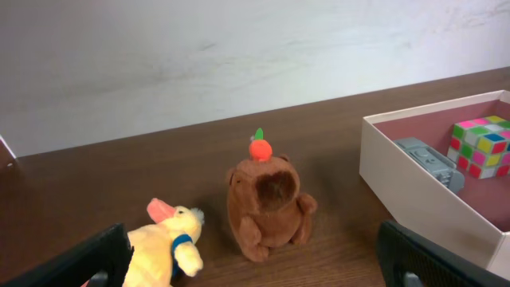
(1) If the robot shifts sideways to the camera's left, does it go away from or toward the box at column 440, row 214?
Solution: away from
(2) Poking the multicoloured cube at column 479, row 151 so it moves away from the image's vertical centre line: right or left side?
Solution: left
